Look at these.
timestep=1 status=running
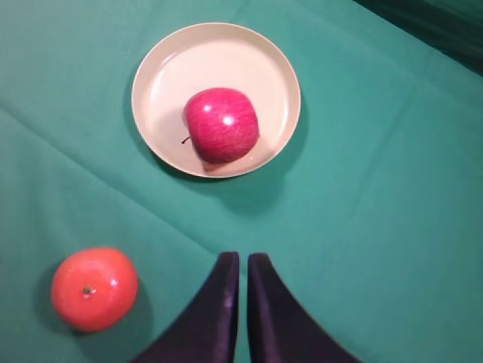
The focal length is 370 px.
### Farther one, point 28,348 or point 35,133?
Point 35,133, by depth.

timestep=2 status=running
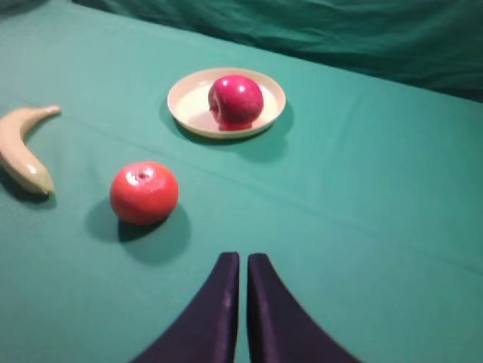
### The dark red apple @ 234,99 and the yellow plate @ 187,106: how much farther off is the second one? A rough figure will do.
By about 7 centimetres.

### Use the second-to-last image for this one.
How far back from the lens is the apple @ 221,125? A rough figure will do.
Maybe 35 centimetres.

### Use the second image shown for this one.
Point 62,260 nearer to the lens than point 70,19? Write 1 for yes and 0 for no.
1

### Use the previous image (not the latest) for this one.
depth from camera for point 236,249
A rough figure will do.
I'd say 35 centimetres.

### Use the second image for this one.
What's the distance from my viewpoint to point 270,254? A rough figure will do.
It's about 38 centimetres away.

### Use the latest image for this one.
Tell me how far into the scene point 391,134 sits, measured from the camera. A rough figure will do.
51 centimetres from the camera.

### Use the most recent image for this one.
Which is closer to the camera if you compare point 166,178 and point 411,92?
Looks like point 166,178.

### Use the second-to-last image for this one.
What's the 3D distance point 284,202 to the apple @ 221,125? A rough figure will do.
They're about 10 centimetres apart.

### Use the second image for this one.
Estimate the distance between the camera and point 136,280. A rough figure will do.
It's about 35 centimetres away.

